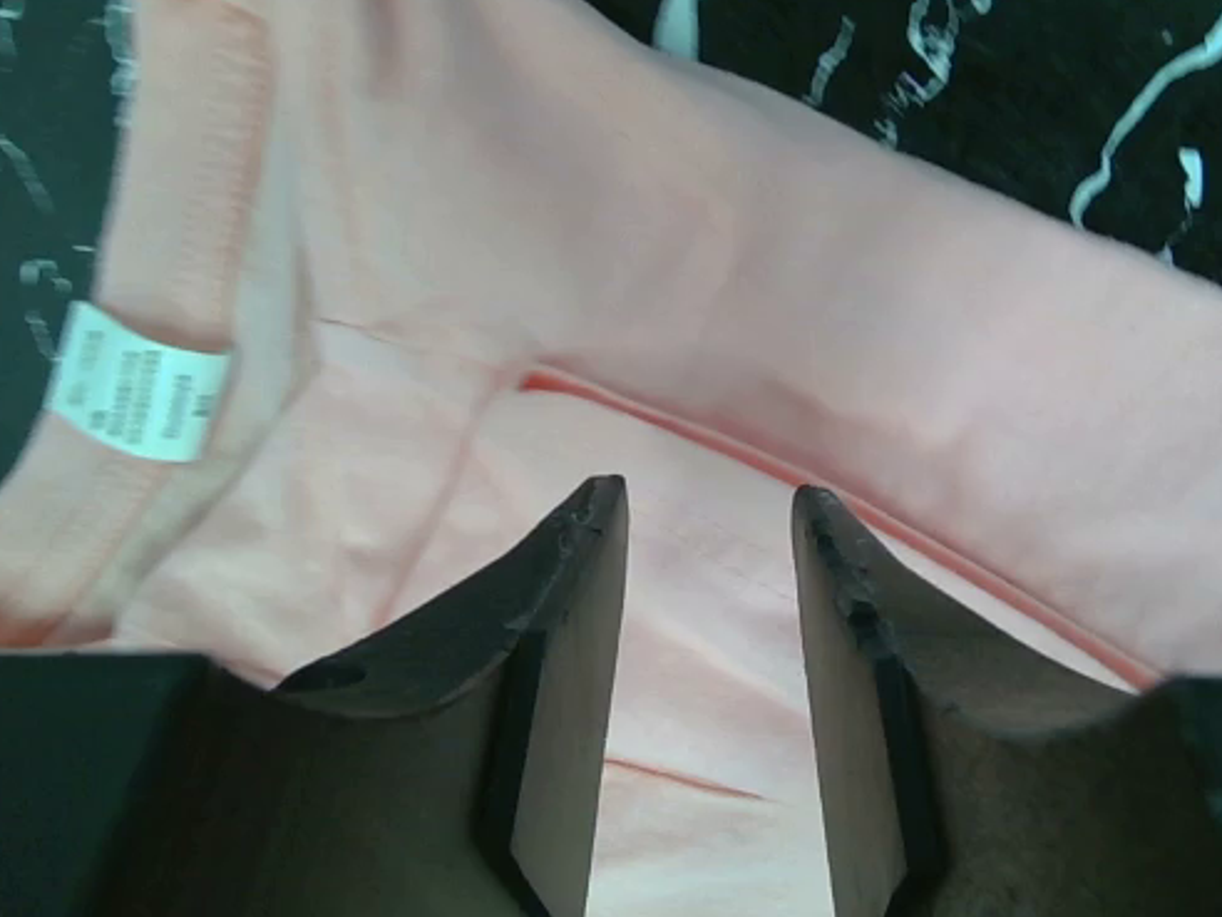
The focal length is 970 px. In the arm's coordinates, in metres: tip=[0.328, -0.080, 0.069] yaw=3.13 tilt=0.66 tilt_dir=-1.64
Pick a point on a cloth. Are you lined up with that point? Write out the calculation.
Cloth: at (510, 254)
Going straight down, the gripper lands at: (700, 424)
Offset right in the image ≈ -0.038 m
Offset up in the image ≈ 0.036 m
Image right, in the arm's axes = (cos(yaw), sin(yaw)) = (cos(3.13), sin(3.13)) = (-1.000, 0.012)
Image up, in the arm's axes = (-sin(yaw), cos(yaw)) = (-0.012, -1.000)
Move = offset right · image right + offset up · image up = -0.038 · (-1.000, 0.012) + 0.036 · (-0.012, -1.000) = (0.038, -0.036) m
Goal = tip + move = (0.328, -0.080) + (0.038, -0.036) = (0.366, -0.116) m
Distance to move = √(0.038² + (-0.036)²) = 0.052 m
Lined up (within 0.02 m)? 0.052 ≥ 0.02, so no
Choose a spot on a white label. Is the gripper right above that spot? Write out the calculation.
White label: at (140, 393)
Going straight down, the gripper lands at: (700, 424)
Offset right in the image ≈ -0.118 m
Offset up in the image ≈ 0.006 m
Image right, in the arm's axes = (cos(yaw), sin(yaw)) = (cos(3.13), sin(3.13)) = (-1.000, 0.012)
Image up, in the arm's axes = (-sin(yaw), cos(yaw)) = (-0.012, -1.000)
Move = offset right · image right + offset up · image up = -0.118 · (-1.000, 0.012) + 0.006 · (-0.012, -1.000) = (0.118, -0.007) m
Goal = tip + move = (0.328, -0.080) + (0.118, -0.007) = (0.446, -0.087) m
Distance to move = √(0.118² + (-0.007)²) = 0.118 m
Lined up (within 0.02 m)? 0.118 ≥ 0.02, so no
